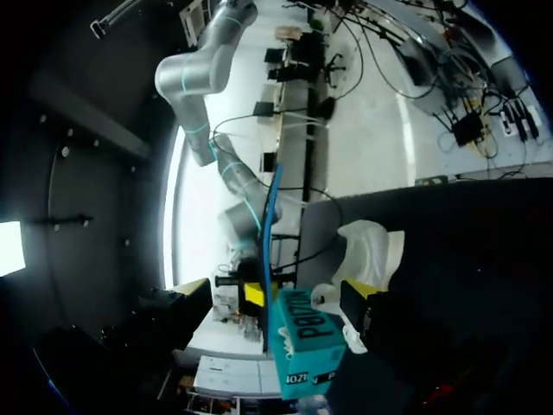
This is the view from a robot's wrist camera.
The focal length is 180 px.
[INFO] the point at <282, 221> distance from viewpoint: 3.28 m
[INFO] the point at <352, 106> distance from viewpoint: 1.81 m
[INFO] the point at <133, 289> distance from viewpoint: 2.35 m
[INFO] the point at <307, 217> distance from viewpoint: 0.91 m
